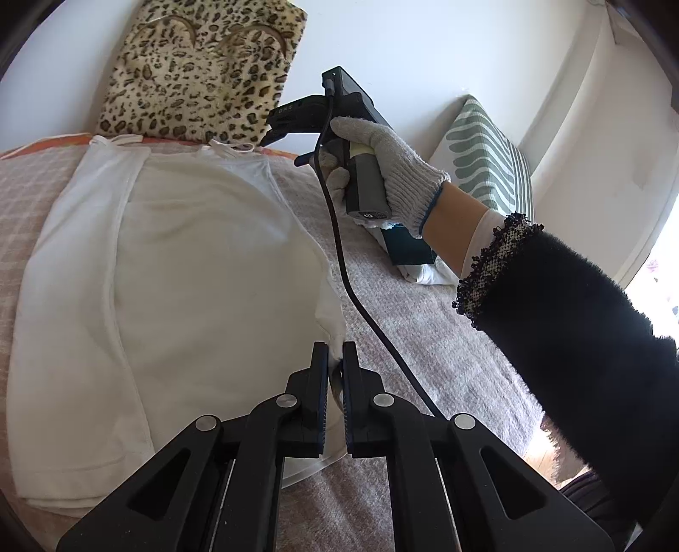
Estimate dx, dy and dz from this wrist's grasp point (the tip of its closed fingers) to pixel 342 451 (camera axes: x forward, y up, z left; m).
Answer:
(-0.004, -0.062, -0.005)

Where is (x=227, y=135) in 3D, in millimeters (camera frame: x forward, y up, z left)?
(396, 270, 197)

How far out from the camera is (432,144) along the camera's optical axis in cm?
72.6

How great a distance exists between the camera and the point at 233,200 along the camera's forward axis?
0.899 ft

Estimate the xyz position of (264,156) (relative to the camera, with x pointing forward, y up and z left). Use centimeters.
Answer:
(42.5, 23.0, 12.7)

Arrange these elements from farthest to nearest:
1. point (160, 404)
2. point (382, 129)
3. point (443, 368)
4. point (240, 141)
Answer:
point (240, 141) > point (443, 368) > point (382, 129) > point (160, 404)

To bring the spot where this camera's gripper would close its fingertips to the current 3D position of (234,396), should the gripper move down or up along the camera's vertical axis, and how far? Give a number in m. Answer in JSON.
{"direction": "down", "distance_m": 0.030}

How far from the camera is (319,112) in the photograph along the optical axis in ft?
0.752

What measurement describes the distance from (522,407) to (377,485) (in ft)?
0.742

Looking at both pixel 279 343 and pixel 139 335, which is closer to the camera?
pixel 139 335

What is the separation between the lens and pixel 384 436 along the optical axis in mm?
65

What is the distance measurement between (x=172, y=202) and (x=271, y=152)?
311 mm

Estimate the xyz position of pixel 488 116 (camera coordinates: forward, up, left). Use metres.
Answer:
(0.641, 0.567, -0.528)

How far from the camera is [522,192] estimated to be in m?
0.804

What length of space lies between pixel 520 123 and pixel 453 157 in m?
0.552

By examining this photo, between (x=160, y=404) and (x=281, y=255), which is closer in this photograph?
(x=160, y=404)

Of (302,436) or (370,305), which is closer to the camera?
(302,436)

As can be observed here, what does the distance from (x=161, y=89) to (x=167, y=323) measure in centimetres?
45.2

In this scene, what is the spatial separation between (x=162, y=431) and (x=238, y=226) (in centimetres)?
19.7

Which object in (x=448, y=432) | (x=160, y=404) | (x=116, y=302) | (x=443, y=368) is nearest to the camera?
(x=448, y=432)

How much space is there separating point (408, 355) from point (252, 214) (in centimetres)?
21.4

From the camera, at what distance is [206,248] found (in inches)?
7.83

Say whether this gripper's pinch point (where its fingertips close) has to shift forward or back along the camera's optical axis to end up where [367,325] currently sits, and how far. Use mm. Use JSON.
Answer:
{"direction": "forward", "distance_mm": 87}

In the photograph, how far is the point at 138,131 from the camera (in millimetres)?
307

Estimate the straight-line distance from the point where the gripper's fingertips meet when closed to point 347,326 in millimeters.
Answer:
78

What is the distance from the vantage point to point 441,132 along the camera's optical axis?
0.699m

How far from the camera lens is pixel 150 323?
134mm
